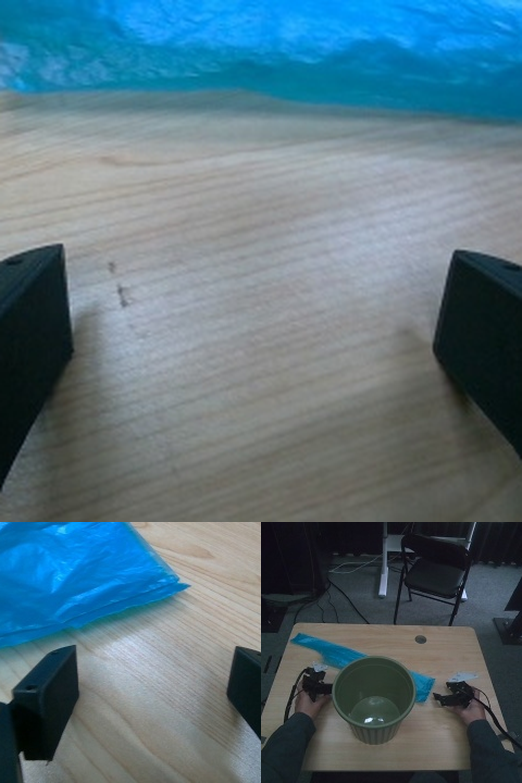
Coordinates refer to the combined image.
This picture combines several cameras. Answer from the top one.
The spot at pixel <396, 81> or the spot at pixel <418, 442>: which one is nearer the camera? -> It's the spot at pixel <418, 442>.
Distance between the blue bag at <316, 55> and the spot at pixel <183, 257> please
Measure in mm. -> Just about 59 millimetres.
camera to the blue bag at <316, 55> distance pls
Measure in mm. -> 118 millimetres or so.
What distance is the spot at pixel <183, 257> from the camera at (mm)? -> The depth is 110 millimetres.
